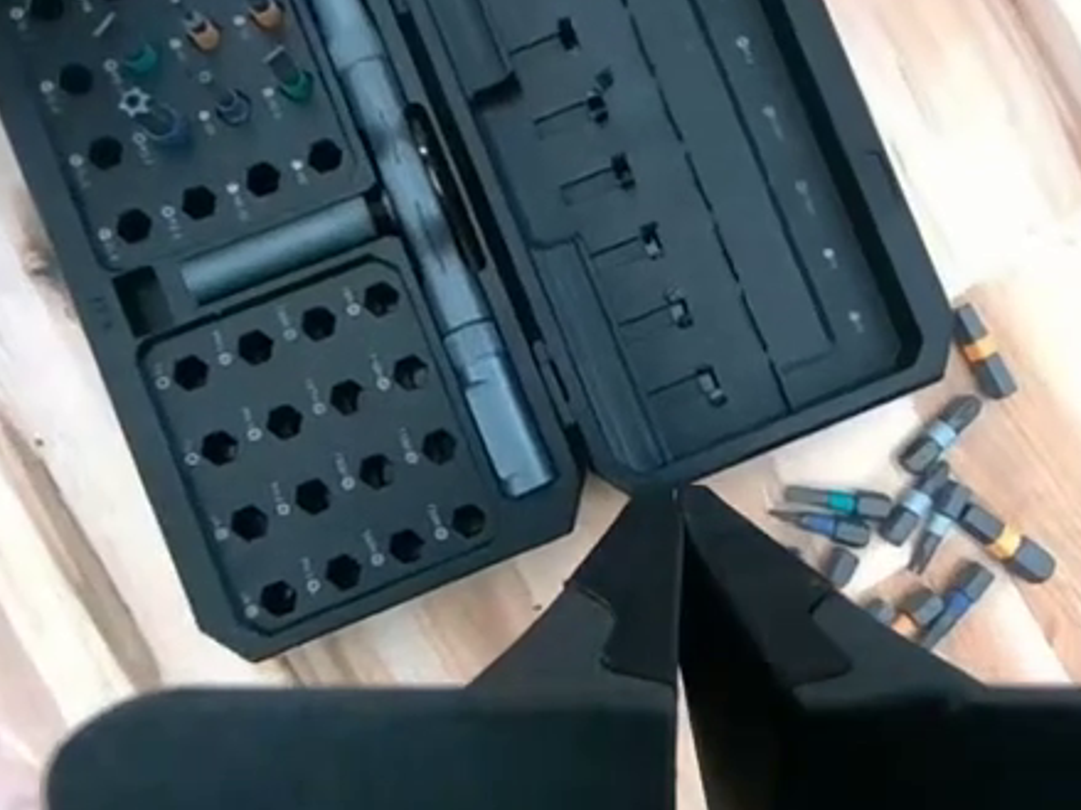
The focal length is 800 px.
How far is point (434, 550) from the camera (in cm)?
17.7
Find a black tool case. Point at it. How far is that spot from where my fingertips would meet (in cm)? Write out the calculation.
Where the fingertips would meet: at (685, 535), depth ~ 10.9 cm
Black tool case: at (678, 215), depth ~ 19.1 cm
Ahead = object depth - fingertip depth = 19.1 - 10.9 = 8.2 cm
Right of the fingertips ~ 0.6 cm
Down from the fingertips ~ -6.2 cm
Total distance = sqrt(ahead**2 + right**2 + down**2) = sqrt(8.2**2 + 0.6**2 + (-6.2)**2) = 10.3 cm
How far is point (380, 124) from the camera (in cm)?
18.0
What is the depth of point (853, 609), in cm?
7.1
